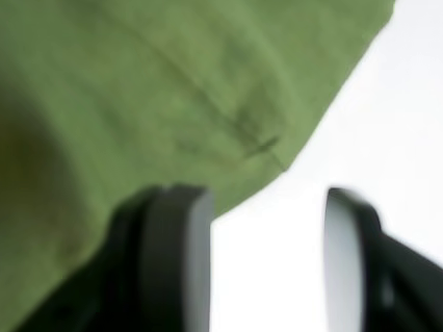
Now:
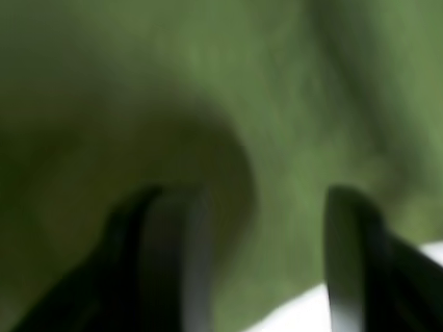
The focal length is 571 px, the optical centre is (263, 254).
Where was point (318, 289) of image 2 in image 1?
out of view
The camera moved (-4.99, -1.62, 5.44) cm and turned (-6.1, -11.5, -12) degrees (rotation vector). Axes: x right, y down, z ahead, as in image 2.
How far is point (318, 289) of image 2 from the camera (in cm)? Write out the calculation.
Match in image 1: out of view, so can't triangulate
Estimated depth ≈ 14.5 cm
